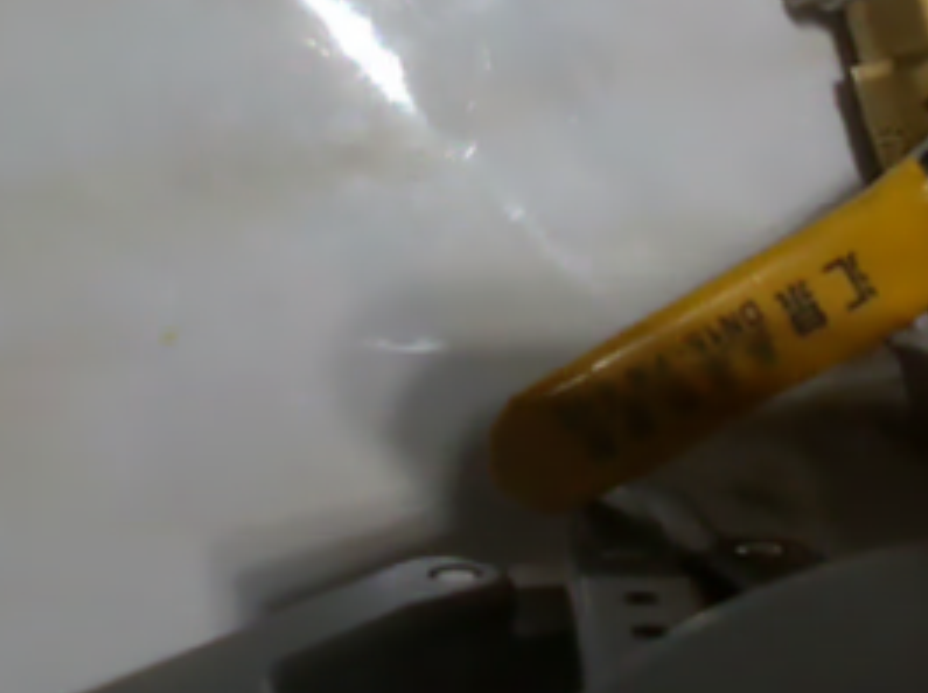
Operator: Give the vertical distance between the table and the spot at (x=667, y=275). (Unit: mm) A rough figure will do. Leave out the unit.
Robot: 0
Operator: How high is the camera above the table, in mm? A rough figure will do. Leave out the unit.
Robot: 265
